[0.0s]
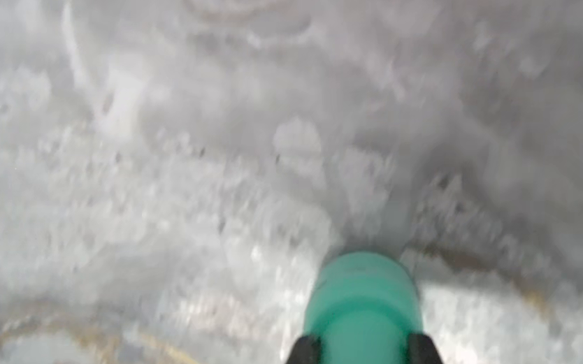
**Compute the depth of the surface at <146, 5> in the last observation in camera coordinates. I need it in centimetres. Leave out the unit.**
10.4

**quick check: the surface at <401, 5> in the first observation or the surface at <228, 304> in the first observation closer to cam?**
surface at <401, 5> in the first observation

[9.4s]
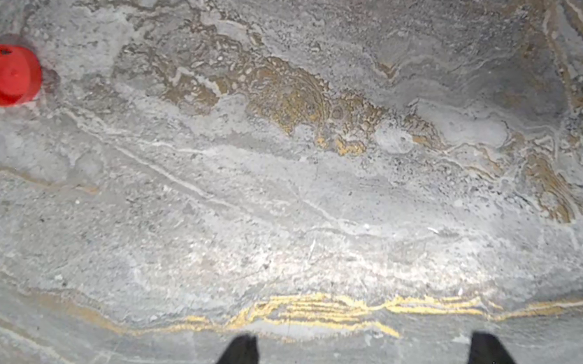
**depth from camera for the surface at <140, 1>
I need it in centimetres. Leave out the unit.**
21.3

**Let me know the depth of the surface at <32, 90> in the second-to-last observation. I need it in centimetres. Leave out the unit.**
11.8

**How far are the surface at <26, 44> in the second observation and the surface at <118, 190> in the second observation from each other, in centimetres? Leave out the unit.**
7.6

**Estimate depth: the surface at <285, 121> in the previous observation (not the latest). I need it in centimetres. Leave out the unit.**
10.3

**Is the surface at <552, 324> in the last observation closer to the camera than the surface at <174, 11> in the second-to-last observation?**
no

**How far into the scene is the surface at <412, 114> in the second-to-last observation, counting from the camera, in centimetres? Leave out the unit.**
9.5

